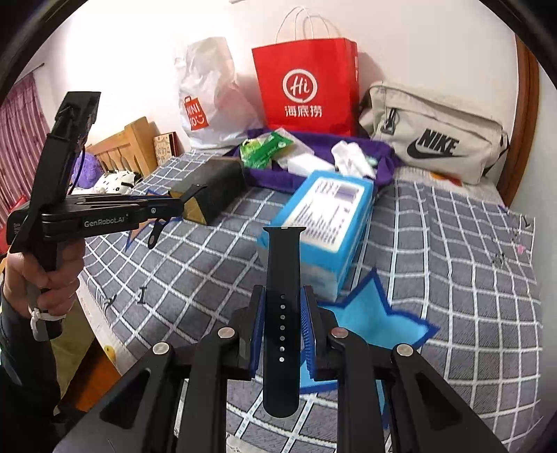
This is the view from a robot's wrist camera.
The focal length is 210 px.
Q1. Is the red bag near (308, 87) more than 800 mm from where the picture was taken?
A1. No

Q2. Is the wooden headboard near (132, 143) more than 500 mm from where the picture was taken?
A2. Yes

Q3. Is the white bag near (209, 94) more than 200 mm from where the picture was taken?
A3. Yes

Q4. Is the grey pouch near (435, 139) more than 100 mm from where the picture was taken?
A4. Yes

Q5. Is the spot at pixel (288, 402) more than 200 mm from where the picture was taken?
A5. No

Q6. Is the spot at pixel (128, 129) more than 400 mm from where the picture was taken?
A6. Yes

